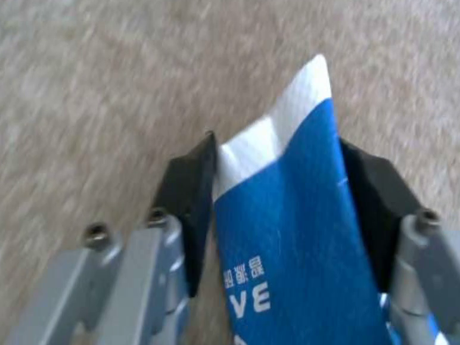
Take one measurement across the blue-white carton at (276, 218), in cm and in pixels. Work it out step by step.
True span ≈ 5.5 cm
Edges: (215, 232), (352, 201)
Span in pixels = √((352 − 215)² + (232 − 201)²) = 140 px
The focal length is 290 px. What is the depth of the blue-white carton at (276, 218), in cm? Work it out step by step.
Distance = focal length × true span ÷ span in pixels = 290 × 5.5 ÷ 140 = 11.4 cm
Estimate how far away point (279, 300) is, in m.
0.104
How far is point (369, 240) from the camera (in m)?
0.095
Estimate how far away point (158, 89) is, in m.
0.147
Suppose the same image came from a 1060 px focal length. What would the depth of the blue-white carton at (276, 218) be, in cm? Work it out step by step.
Distance = focal length × true span ÷ span in pixels = 1060 × 5.5 ÷ 140 = 41.6 cm
